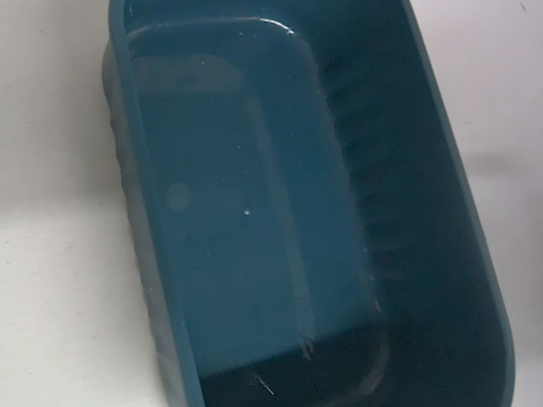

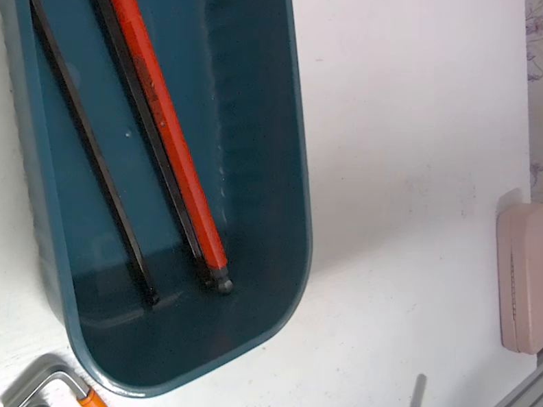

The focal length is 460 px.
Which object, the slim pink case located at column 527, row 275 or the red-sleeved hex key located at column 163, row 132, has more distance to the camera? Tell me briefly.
The slim pink case lies farther out.
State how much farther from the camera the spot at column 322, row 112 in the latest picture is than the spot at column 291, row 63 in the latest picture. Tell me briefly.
Around 128mm, I think.
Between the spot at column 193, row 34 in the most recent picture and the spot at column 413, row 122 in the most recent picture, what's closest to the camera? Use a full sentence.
Pretty sure it's the spot at column 193, row 34 in the most recent picture.
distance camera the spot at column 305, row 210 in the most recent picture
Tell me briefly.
I'd estimate 307mm.
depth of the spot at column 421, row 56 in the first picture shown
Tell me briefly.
It's 275mm away.
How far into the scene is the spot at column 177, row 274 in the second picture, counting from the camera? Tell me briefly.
Roughly 310mm.
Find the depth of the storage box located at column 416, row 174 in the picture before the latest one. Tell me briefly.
Close to 288mm.
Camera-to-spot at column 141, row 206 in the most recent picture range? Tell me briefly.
Somewhere near 287mm.
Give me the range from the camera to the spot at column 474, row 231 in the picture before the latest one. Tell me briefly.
It's about 270mm away.
